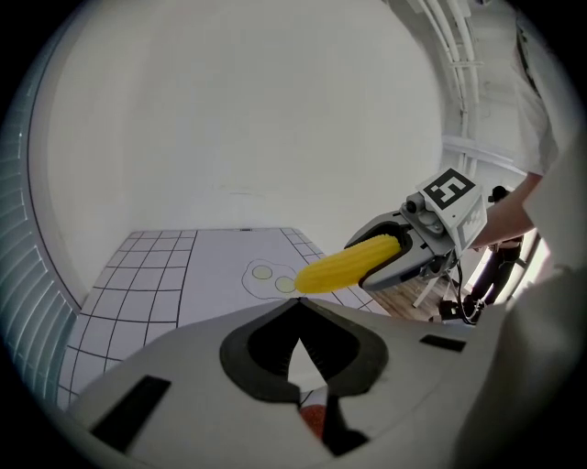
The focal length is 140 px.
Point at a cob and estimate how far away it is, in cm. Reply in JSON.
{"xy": [347, 265], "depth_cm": 15.8}
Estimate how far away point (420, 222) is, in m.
0.141
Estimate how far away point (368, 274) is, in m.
0.154
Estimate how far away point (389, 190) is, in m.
0.788
